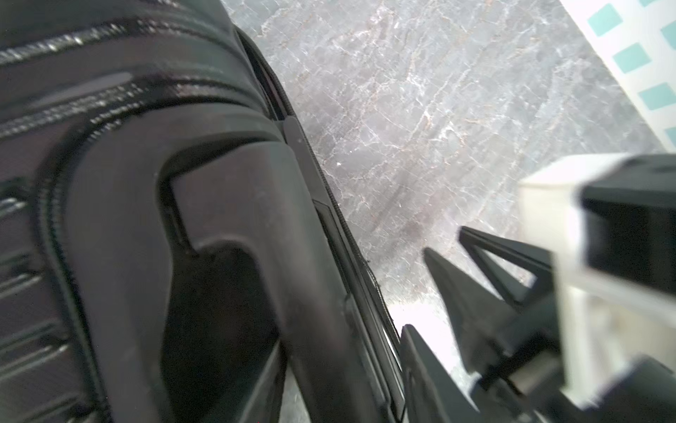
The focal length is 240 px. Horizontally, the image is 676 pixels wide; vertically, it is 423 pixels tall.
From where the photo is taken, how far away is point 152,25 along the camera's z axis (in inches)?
2.88

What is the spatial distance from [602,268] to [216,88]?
0.483 feet

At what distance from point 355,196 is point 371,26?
0.20 meters

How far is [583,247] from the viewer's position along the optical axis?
3.31 inches

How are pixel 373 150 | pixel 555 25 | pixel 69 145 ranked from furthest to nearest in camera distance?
pixel 555 25
pixel 373 150
pixel 69 145

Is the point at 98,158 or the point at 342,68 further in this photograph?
the point at 342,68

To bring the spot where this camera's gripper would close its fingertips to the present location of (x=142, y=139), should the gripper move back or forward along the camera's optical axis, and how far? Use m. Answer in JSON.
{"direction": "back", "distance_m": 0.025}

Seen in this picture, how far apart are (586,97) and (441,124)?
199mm

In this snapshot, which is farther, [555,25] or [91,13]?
[555,25]

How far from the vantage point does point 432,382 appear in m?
0.06

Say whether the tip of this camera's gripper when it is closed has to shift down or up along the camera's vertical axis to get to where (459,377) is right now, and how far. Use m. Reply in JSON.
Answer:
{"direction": "down", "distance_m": 0.134}

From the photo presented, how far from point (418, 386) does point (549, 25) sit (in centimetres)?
43.8

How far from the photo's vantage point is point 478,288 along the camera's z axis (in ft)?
0.52

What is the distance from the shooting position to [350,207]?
274 millimetres

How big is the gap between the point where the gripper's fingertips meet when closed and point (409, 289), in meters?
0.20

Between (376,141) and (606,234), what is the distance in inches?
8.73

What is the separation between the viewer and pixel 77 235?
6.8 centimetres

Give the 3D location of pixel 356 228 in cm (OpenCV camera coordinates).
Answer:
(1.9, 2.4, 27.3)

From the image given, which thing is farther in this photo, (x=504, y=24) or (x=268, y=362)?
(x=504, y=24)

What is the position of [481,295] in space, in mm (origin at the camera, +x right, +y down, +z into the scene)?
(92, 53, 153)

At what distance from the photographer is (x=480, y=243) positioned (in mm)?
190

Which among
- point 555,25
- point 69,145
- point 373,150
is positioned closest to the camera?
point 69,145

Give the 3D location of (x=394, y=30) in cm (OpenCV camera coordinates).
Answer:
(6.7, -20.2, 28.9)

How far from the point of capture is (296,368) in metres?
0.08

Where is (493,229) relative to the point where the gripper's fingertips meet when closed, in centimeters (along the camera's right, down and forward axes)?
(18.4, -2.5, 18.9)

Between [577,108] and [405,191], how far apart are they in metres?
0.25

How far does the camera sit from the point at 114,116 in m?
0.07
